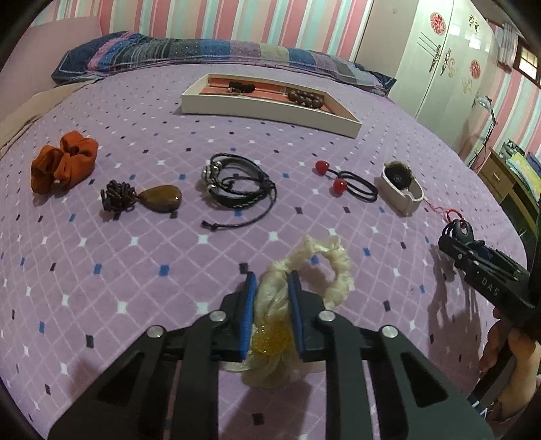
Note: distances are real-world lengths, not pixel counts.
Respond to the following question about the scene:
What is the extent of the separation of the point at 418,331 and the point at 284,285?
0.128 metres

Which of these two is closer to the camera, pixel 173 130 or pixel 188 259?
pixel 188 259

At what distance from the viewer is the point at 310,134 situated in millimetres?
316

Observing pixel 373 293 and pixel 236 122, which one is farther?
pixel 236 122

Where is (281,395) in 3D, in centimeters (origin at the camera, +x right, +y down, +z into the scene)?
(0.7, 10.0, 9.0)

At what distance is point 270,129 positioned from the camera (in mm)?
296

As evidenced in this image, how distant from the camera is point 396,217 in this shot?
21.0cm

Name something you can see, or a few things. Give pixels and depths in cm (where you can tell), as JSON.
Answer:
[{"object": "white tray", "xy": [270, 110], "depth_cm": 31.2}, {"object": "pillow", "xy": [202, 54], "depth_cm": 75.6}, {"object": "brown stone pendant", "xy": [162, 198], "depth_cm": 15.1}, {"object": "red-bead hair tie", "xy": [348, 182]}, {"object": "cream scrunchie", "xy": [334, 267], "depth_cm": 12.8}, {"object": "orange scrunchie", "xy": [64, 162]}]

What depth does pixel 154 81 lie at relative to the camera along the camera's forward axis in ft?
1.544

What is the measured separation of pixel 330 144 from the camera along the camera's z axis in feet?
0.996

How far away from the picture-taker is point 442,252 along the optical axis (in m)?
0.189

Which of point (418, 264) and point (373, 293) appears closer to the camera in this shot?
point (373, 293)

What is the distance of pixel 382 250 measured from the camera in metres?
0.171

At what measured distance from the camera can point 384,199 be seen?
228 millimetres

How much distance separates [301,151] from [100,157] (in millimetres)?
262

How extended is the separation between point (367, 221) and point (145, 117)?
0.364 meters

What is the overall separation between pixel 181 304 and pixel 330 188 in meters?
0.180

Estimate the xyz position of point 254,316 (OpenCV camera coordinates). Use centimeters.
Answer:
(-0.8, 5.1, 10.4)
